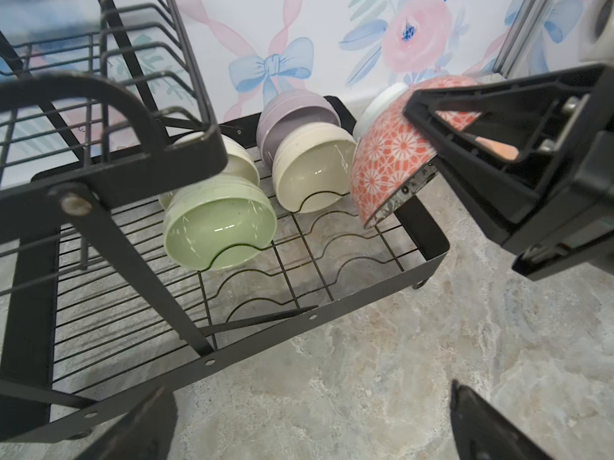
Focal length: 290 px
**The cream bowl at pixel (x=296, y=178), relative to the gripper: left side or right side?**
left

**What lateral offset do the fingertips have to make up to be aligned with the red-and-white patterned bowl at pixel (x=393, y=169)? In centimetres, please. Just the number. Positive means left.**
-4.4

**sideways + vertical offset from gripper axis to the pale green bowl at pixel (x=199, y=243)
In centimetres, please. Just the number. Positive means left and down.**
[13.2, 6.9]

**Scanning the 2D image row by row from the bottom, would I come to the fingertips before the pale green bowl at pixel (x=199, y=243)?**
yes

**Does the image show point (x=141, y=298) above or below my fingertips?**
above

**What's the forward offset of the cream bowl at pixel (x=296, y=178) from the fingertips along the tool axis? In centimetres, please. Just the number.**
30.0

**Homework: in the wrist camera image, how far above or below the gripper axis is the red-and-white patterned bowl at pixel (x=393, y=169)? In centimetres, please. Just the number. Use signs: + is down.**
-4.6

